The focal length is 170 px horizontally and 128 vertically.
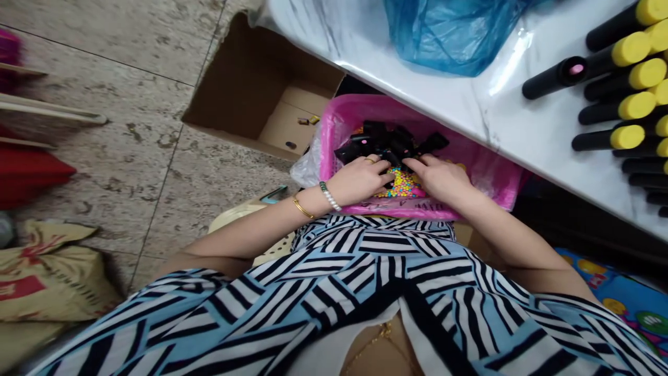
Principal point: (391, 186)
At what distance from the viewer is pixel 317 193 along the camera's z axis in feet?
0.82

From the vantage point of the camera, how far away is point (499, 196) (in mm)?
329

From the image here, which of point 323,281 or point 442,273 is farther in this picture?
point 442,273

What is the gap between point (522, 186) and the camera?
2.366 ft

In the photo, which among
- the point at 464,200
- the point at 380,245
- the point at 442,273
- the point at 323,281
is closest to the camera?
the point at 323,281

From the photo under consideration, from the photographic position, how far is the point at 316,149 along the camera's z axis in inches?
11.11

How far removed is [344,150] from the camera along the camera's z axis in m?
0.29

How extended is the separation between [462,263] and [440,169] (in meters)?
0.17

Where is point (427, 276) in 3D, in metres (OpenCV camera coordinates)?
(0.036, 0.121, 0.170)

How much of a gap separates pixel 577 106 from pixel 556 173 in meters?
0.11

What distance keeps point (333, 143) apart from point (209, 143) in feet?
2.96

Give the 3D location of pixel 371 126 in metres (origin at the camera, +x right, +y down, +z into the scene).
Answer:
(-0.038, -0.148, 0.315)

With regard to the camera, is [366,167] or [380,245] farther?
[366,167]

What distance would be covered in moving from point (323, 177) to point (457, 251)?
0.25 m

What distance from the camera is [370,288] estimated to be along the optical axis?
0.16 metres

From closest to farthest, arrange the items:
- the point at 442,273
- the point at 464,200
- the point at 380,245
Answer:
1. the point at 442,273
2. the point at 380,245
3. the point at 464,200

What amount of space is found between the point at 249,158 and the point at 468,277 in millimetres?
1037

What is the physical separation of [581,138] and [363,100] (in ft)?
1.02

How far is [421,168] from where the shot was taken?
28.3cm

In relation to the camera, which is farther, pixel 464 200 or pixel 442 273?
pixel 464 200

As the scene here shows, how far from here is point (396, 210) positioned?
0.30m

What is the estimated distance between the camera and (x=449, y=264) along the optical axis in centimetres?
18.8

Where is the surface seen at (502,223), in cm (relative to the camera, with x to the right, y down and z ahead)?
(17.7, 7.8, 26.9)
